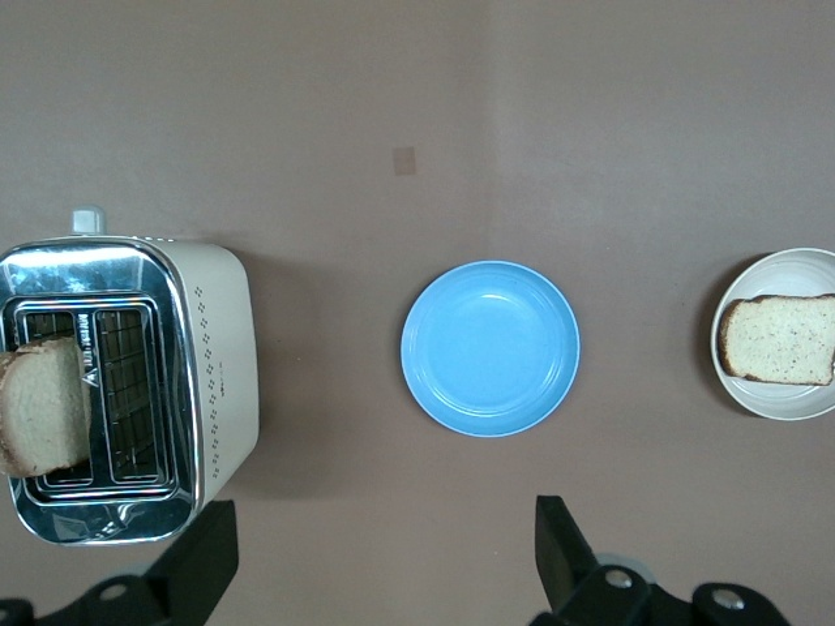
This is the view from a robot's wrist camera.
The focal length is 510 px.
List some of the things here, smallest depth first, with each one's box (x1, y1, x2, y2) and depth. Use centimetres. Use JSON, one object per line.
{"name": "bread slice", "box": [0, 336, 90, 477], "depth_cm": 37.6}
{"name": "silver white toaster", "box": [0, 207, 258, 544], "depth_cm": 39.0}
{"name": "bread slice", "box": [718, 295, 835, 386], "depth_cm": 57.2}
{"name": "white plate", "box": [711, 248, 835, 420], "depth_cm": 57.3}
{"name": "blue plate", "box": [401, 261, 581, 437], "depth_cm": 57.4}

